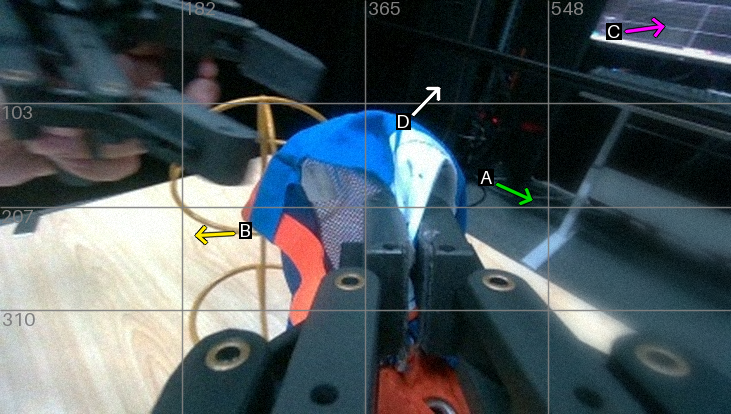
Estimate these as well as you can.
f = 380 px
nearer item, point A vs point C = point C
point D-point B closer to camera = point B
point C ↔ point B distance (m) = 1.59
